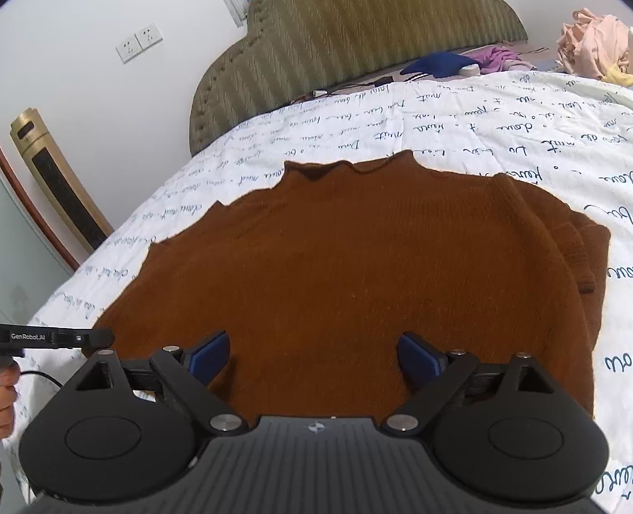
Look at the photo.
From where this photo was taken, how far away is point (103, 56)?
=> 70.6 cm.
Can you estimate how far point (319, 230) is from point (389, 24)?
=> 124.6 cm.
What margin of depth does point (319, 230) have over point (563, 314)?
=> 15.3 cm.
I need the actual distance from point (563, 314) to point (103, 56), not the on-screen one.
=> 133.4 cm.
